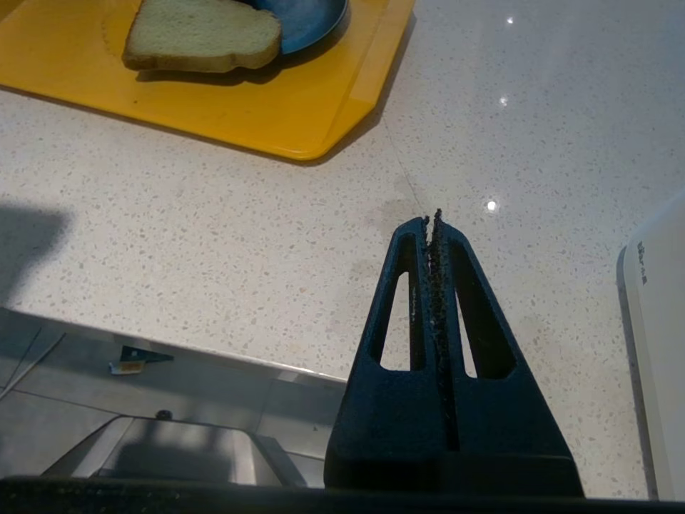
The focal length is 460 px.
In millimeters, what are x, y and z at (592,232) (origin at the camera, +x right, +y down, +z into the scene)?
(209, -21, 365)

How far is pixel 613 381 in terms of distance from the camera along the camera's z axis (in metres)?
0.314

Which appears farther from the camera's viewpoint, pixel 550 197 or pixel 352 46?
pixel 352 46

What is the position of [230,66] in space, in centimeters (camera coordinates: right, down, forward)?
(-10.1, -17.3, 42.6)

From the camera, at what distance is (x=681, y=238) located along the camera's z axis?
280 millimetres

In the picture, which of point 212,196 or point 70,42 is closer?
point 212,196

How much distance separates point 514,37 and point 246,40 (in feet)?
0.894

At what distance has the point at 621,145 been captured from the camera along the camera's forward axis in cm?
40.4

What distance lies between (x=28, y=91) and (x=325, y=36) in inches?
10.64

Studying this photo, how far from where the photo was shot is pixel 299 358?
1.054 ft

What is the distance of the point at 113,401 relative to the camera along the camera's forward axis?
116.6 cm

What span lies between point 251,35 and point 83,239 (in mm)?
233

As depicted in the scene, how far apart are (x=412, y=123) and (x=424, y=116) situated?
0.57 inches

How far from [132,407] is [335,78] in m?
1.011

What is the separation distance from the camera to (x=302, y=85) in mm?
445

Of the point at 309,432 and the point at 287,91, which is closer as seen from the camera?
the point at 287,91

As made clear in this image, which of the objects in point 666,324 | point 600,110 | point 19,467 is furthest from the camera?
point 19,467

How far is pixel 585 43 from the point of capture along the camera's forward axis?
0.462m

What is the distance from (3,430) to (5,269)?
3.453 feet

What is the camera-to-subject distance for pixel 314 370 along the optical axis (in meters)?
0.317

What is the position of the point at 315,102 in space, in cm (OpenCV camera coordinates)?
(-2.4, -14.5, 43.4)

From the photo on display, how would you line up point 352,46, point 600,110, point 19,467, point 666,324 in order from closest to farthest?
point 666,324
point 600,110
point 352,46
point 19,467

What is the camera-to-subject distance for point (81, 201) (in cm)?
37.6
